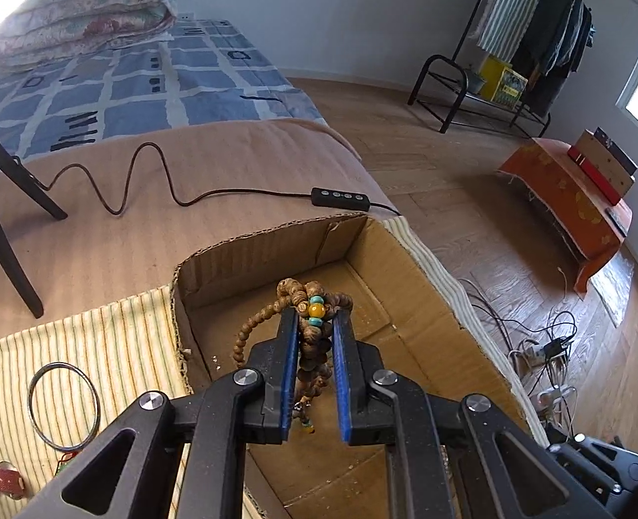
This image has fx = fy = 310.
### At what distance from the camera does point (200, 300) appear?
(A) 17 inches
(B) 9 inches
B

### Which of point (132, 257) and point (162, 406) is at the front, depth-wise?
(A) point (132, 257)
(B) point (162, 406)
B

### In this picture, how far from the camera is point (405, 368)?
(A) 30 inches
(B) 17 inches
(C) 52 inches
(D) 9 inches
D

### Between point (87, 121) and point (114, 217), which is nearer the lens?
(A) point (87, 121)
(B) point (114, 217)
B

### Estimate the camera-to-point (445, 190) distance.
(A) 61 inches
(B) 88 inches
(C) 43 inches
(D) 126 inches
C

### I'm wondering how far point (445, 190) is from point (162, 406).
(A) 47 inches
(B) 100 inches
A

